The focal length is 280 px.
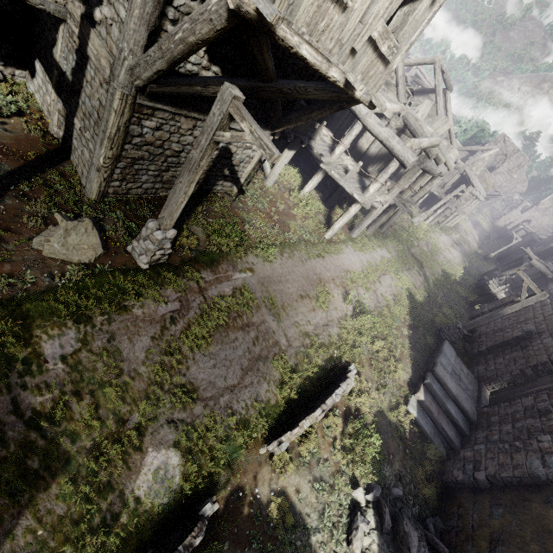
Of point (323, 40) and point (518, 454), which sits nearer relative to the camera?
point (323, 40)

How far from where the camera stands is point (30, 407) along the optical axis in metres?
4.69

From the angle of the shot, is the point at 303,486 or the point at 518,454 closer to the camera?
the point at 303,486

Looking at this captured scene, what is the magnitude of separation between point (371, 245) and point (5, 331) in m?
15.0

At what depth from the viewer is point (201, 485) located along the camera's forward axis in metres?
5.32

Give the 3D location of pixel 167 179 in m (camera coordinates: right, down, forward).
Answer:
(-3.38, -3.00, 8.54)

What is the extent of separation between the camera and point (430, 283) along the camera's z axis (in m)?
18.2

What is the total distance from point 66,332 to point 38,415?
1488 mm

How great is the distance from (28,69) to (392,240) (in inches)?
729

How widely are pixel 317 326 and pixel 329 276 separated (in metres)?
2.74

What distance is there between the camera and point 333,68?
18.6 feet

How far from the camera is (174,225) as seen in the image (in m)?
8.63

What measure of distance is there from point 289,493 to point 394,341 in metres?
7.64

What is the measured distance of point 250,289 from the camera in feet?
27.9

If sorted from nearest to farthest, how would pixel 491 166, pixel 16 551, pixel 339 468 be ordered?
pixel 16 551
pixel 339 468
pixel 491 166

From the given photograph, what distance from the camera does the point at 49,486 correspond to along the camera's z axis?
433cm

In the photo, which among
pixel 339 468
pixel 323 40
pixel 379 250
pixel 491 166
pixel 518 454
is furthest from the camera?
pixel 491 166

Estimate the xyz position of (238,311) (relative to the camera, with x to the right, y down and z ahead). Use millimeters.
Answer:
(-1105, 1006, 7945)

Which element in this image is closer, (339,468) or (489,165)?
(339,468)

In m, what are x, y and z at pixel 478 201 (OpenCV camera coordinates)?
(26.91, -9.97, 36.88)

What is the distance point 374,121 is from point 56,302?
491 inches

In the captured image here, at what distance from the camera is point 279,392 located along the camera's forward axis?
7.26 meters

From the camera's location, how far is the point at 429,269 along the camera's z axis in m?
20.0
